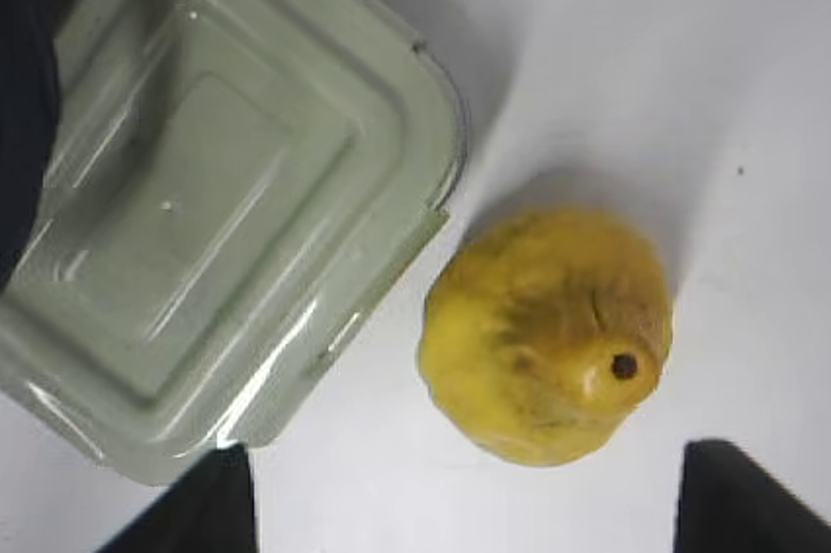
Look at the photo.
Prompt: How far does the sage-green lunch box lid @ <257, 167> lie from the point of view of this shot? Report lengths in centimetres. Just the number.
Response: 25

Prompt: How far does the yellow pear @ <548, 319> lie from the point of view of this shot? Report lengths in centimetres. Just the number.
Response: 25

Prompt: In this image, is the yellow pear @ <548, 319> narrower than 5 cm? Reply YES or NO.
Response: NO

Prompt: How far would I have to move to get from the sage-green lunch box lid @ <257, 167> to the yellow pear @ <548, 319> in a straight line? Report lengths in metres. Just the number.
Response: 0.09

